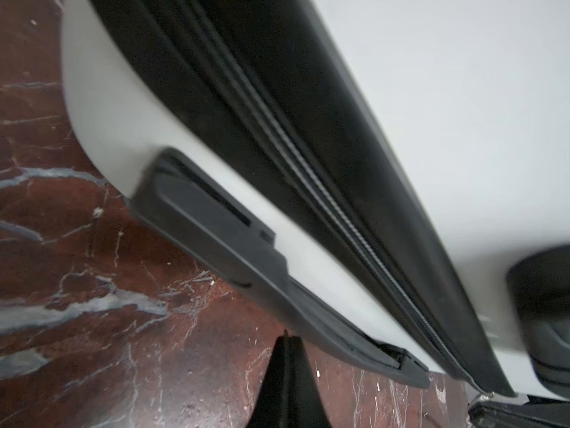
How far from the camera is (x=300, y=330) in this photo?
0.09 m

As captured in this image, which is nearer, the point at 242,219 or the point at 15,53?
the point at 242,219

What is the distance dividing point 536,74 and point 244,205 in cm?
6.1

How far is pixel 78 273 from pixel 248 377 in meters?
0.11

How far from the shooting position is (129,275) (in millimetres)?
119

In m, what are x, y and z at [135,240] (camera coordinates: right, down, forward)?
(-0.076, 0.012, 0.124)

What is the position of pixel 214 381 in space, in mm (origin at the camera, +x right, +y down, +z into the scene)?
(-40, 90, 139)

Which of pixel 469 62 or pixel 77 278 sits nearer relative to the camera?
pixel 469 62

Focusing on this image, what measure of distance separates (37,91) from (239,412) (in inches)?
7.31

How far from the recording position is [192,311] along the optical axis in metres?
0.14

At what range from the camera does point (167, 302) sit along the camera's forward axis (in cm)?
12.9

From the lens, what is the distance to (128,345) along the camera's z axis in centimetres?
11.3

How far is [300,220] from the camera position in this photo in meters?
0.06

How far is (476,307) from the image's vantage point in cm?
7.7

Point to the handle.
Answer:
(215,229)

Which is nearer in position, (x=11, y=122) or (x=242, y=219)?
(x=242, y=219)

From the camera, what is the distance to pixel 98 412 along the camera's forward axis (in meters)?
0.10

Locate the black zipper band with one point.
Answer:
(319,185)

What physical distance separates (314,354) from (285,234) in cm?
17.1
